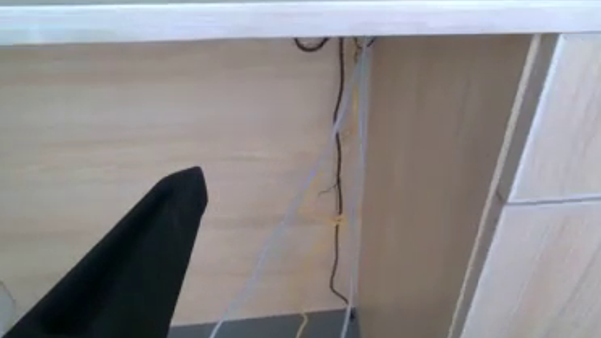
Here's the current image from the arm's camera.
**Question:** So how far is the spot at (x=357, y=89) from the spot at (x=406, y=220)?
A: 17.5cm
B: 26.4cm
**Answer:** B

**Question:** With the spot at (x=420, y=131) as zero, what's the depth of the spot at (x=357, y=89)?
A: 14.6cm
B: 27.5cm
**Answer:** B

**Question:** Please tell me whether the spot at (x=49, y=133) or the spot at (x=598, y=172) is farther from the camera.
A: the spot at (x=49, y=133)
B: the spot at (x=598, y=172)
**Answer:** A

**Question:** Range to the spot at (x=406, y=220)?
A: 63.6cm
B: 111.9cm
**Answer:** A

**Question:** What distance separates the spot at (x=420, y=131) from the spot at (x=598, y=172)?
A: 22.4cm
B: 12.2cm
**Answer:** A

**Question:** The spot at (x=592, y=55) is how far from the camera?
A: 14.3cm
B: 28.4cm
**Answer:** B

